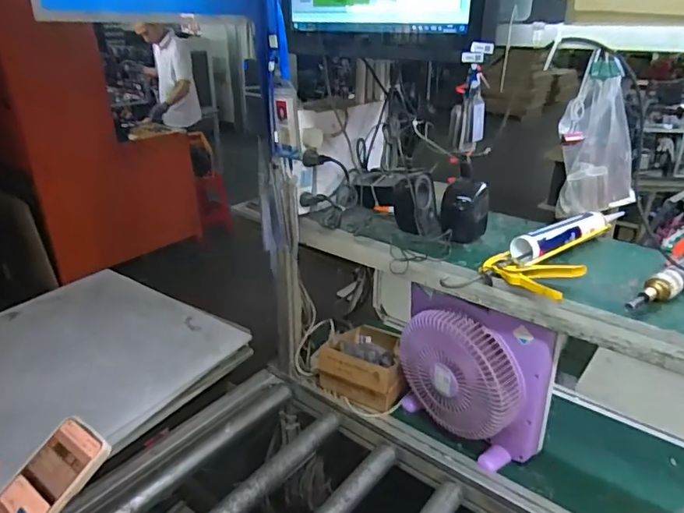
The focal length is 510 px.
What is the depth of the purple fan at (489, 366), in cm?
98.5
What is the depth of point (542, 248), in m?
0.823
